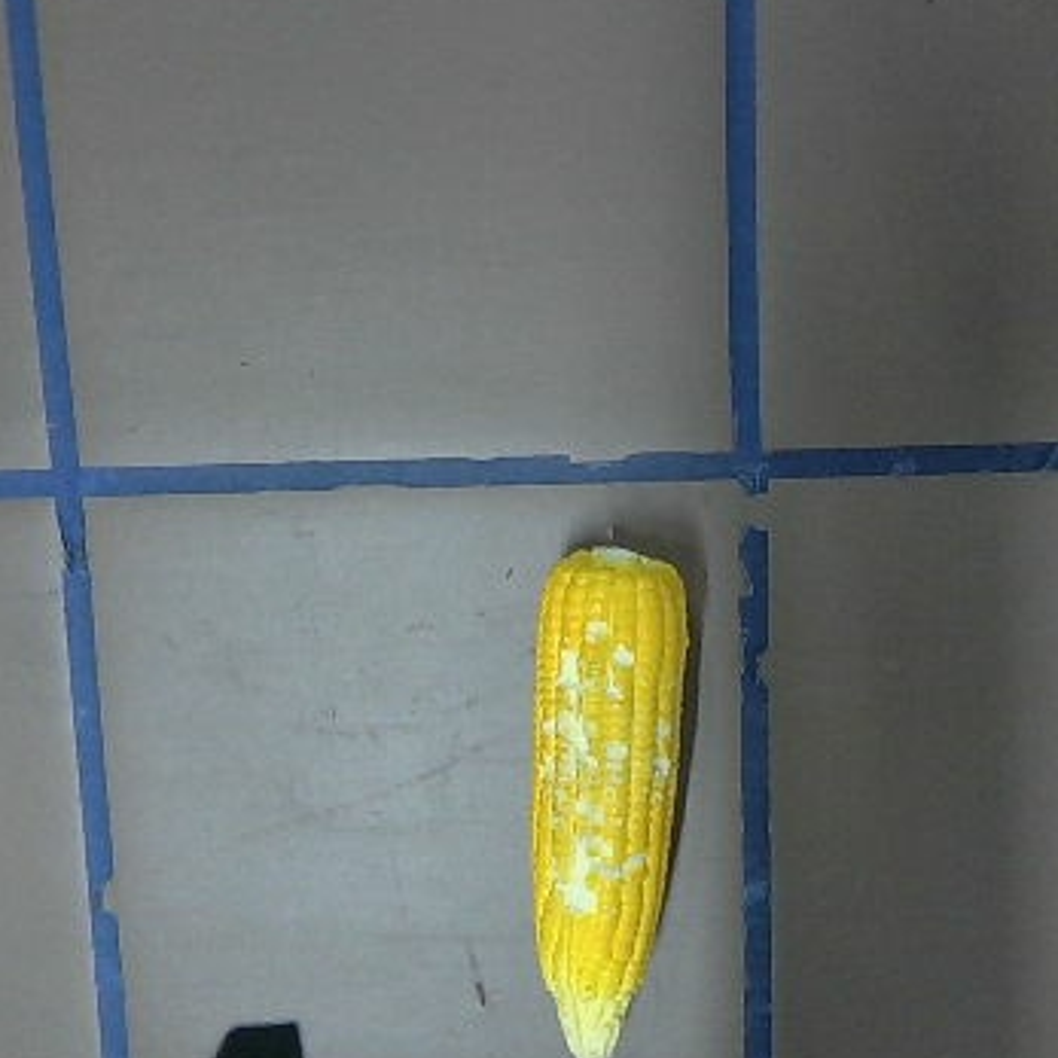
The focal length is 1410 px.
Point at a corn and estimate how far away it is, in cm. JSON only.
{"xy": [617, 608], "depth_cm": 44.9}
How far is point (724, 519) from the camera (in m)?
0.485
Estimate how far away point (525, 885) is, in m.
0.507
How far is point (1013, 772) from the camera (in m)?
0.497
